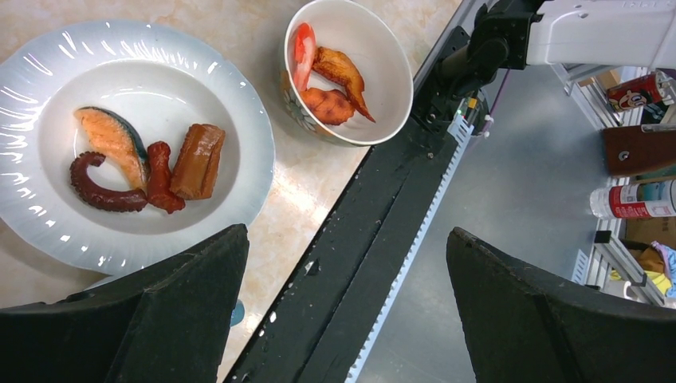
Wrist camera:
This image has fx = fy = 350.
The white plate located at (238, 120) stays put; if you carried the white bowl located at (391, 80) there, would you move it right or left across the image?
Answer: Left
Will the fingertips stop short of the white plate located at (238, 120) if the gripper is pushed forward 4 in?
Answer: Yes
